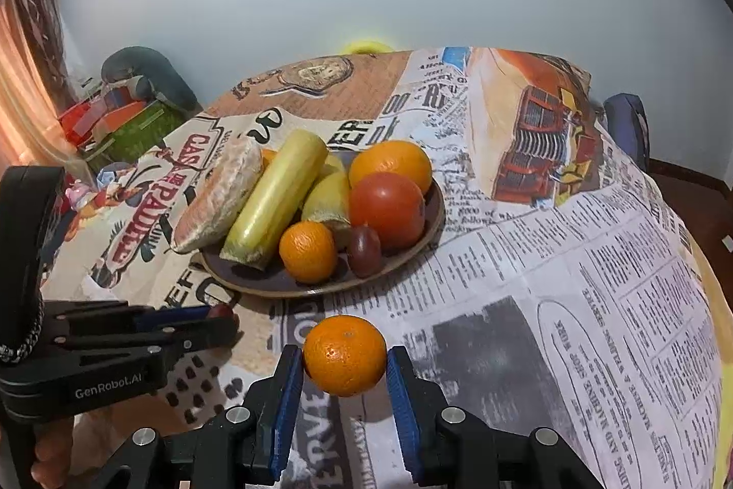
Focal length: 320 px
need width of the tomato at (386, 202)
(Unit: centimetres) About 4.6 cm
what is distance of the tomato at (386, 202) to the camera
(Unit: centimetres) About 17.6 cm
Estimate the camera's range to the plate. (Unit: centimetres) About 19.6 cm
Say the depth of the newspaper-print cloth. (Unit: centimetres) About 15.4 cm
